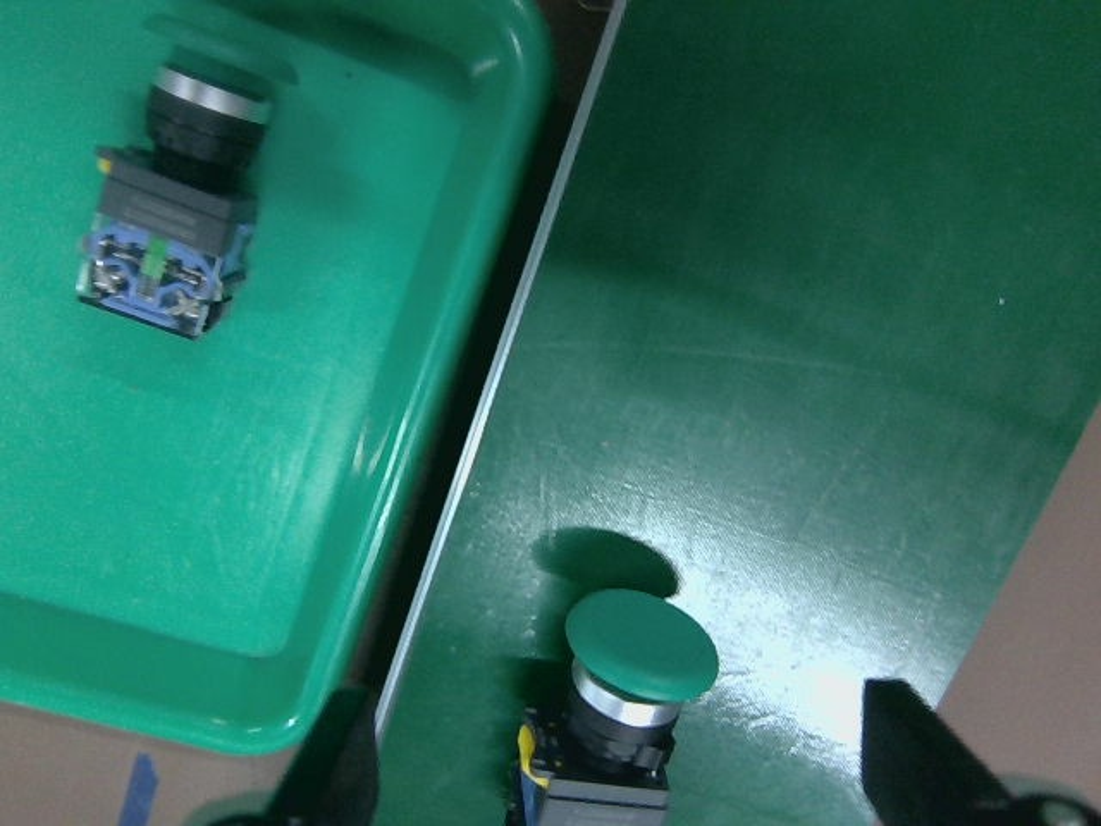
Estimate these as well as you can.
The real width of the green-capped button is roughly 1.0 in.
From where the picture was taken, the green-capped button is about 7.9 in away.
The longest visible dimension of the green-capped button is 1.5 in.
